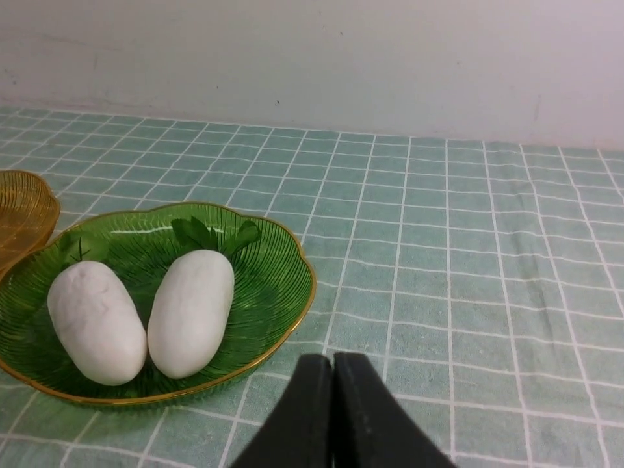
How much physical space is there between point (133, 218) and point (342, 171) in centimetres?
27.4

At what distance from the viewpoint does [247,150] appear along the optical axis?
77.6cm

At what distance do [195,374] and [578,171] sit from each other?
20.73 inches

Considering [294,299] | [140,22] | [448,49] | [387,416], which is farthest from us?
[140,22]

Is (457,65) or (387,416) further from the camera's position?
(457,65)

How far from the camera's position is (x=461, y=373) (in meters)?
0.44

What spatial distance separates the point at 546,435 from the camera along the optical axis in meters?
0.39

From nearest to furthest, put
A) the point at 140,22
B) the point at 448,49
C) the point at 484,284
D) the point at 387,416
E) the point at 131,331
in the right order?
the point at 387,416, the point at 131,331, the point at 484,284, the point at 448,49, the point at 140,22

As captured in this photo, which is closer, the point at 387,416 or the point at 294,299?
the point at 387,416

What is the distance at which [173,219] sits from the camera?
555 millimetres

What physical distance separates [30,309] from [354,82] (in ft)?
1.63

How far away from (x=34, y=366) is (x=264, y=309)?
17.9 centimetres

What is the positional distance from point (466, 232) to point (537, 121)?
259 mm

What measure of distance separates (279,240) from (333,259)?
0.06 metres

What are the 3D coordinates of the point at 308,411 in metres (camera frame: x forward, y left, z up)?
(0.090, 0.001, -0.027)

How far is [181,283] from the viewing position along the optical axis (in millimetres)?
446

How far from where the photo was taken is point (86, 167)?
2.421 ft

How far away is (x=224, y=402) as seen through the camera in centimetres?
41.1

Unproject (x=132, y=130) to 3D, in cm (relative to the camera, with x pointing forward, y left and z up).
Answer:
(83.4, 25.2, 14.5)

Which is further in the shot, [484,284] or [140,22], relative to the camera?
[140,22]

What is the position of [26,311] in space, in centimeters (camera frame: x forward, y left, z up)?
(47.8, 23.0, -6.2)

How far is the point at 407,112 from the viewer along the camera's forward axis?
79.9 cm

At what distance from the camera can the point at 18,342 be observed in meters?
0.45
